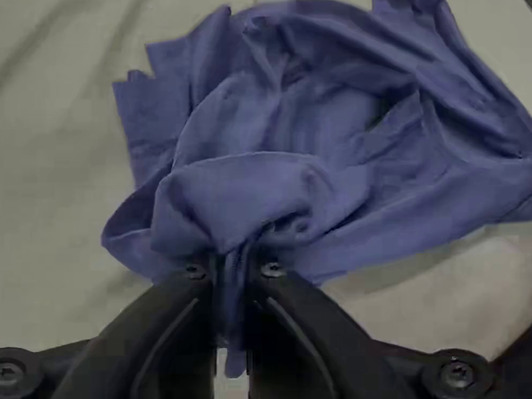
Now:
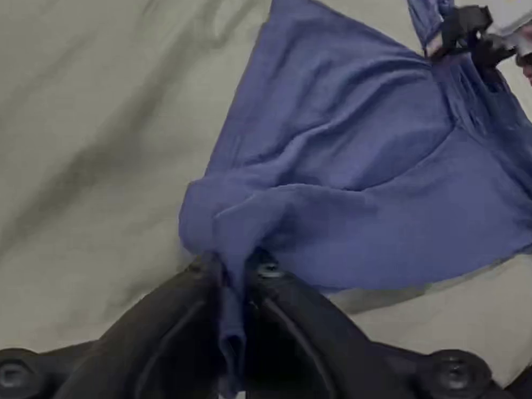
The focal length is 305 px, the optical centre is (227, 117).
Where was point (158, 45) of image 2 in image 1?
[104, 46]
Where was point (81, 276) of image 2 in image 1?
[48, 281]
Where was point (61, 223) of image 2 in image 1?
[26, 233]
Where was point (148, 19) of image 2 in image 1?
[94, 19]
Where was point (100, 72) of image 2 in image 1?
[49, 82]
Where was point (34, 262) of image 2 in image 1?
[6, 273]
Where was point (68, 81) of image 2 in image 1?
[21, 94]
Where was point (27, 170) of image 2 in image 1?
out of view
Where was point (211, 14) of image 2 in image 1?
[157, 6]
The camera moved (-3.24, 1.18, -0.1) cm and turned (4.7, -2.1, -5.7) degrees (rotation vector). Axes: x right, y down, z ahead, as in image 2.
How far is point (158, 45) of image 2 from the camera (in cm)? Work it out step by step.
Match in image 1: (104, 46)
Lens distortion: too large to triangulate
Depth ≈ 25.9 cm
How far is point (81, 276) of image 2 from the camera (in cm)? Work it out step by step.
Match in image 1: (48, 281)
Lens distortion: too large to triangulate
Depth ≈ 14.9 cm
